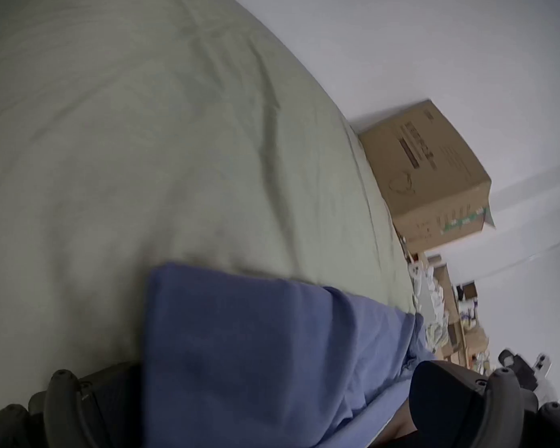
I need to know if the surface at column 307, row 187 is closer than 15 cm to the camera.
No.
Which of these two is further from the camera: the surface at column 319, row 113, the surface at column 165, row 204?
The surface at column 319, row 113.
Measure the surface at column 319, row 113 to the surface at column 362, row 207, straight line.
~29.3 cm.
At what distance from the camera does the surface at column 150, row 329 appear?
~7.6 cm.
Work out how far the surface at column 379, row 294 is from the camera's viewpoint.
~38.6 cm.
